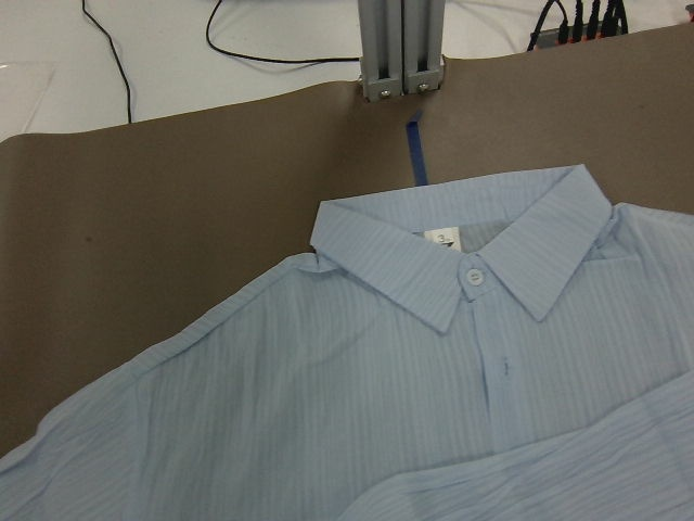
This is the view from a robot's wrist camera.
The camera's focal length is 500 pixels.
How long would a straight line from the point at x=317, y=417 to the point at x=30, y=367 be, in cm? 22.1 centimeters.
How far does the camera sit from the point at x=400, y=268, in cm? 37.1 centimeters.
Using depth, how far is the point at x=449, y=140 from the point at x=215, y=330, in cm? 24.0 centimeters.
how far the point at x=364, y=145 from the point at x=31, y=296
Report lengths in cm. 29.5 centimeters.
For this image, determine the depth of the point at x=364, y=145. Report lengths in cm. 42.2 centimeters.
